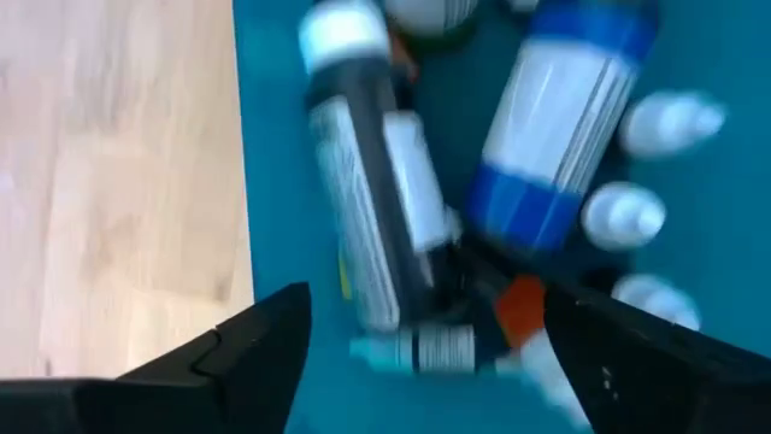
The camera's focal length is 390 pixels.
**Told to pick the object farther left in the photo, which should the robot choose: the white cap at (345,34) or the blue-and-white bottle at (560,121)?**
The white cap.

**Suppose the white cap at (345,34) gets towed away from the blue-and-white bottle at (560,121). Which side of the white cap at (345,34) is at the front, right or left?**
Left.

